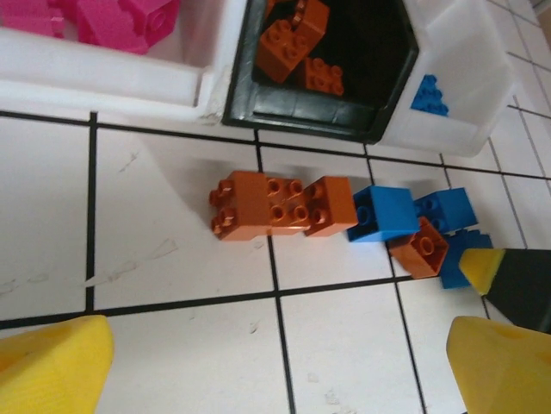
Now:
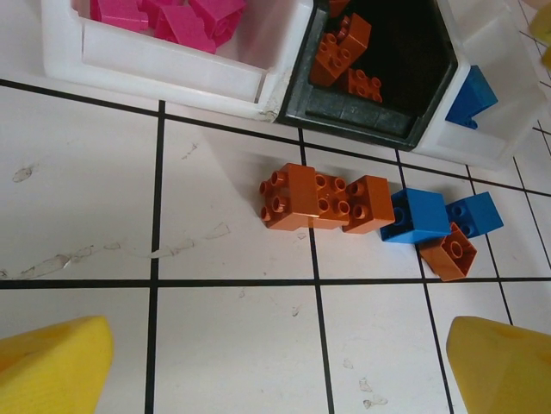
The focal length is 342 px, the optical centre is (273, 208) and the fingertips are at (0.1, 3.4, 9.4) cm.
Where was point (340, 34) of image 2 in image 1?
[294, 20]
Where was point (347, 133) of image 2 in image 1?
[303, 130]
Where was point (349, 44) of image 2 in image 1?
[305, 30]
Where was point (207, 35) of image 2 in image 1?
[135, 32]
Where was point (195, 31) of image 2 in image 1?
[120, 29]
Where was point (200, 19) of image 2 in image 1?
[126, 13]
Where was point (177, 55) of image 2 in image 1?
[96, 60]
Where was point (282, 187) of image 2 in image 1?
[231, 197]
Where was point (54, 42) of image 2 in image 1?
out of view
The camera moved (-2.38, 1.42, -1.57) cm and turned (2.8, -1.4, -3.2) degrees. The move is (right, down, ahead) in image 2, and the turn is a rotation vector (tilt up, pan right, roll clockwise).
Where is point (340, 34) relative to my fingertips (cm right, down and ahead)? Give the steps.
Match in image 1: (294, 20)
Lens distortion: small
Corrected for the turn = (294, 20) rotated by (-2.8, 1.4, 3.2) degrees = (312, 42)
Disparity in x = 312 - 340 = -28 px
Pixels from centre = 312 - 273 = 39 px
Depth = (focal length × move right - pixels from centre × move ahead) / disparity = (342 × (-2.38) - 39 × (-1.57)) / (-28) = (-813.96 - (-61.23)) / (-28) = -752.73 / (-28) = 26.9 cm
Right of the camera = (x - centre x) × depth / focal length = (340 - 273) × 26.9 / 342 = 5.3 cm
Down from the camera = (y - centre y) × depth / focal length = (34 - 208) × 26.9 / 342 = -13.7 cm
From the fingertips = (right, down, depth) - fingertips = (5.3, -13.7, 26.9) - (0.1, 3.4, 9.4) = (5.2, -17.1, 17.5) cm
If I closed now, would that point be between the fingertips? no
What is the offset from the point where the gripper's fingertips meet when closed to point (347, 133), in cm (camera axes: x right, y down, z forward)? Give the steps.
Match in image 1: (303, 130)
Lens distortion: small
Corrected for the turn = (303, 130) rotated by (-2.8, 1.4, 3.2) degrees = (315, 149)
Disparity in x = 315 - 347 = -32 px
Pixels from centre = 315 - 273 = 42 px
Depth = (focal length × move right - pixels from centre × move ahead) / disparity = (342 × (-2.38) - 42 × (-1.57)) / (-32) = (-813.96 - (-65.94)) / (-32) = -748.02 / (-32) = 23.4 cm
Right of the camera = (x - centre x) × depth / focal length = (347 - 273) × 23.4 / 342 = 5.1 cm
Down from the camera = (y - centre y) × depth / focal length = (133 - 208) × 23.4 / 342 = -5.1 cm
From the fingertips = (right, down, depth) - fingertips = (5.1, -5.1, 23.4) - (0.1, 3.4, 9.4) = (5.0, -8.5, 14.0) cm
If I closed now, would that point be between the fingertips? no
